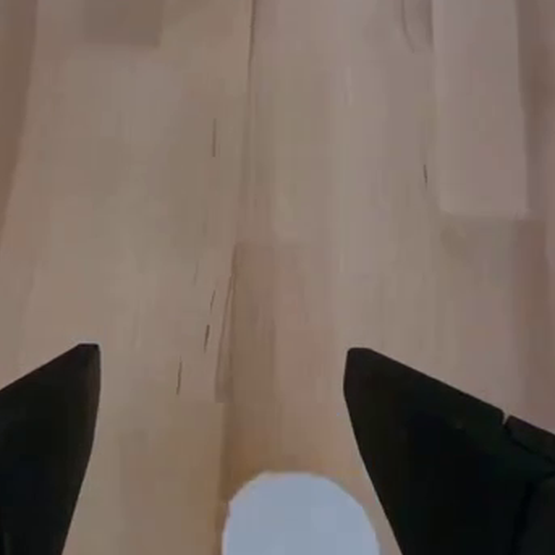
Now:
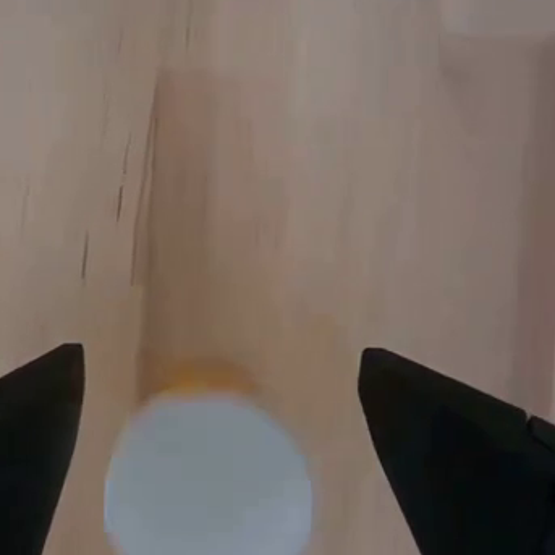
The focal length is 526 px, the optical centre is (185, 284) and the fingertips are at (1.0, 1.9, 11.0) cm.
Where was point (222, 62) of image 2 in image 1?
[285, 232]
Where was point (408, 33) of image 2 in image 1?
[416, 212]
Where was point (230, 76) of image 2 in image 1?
[291, 242]
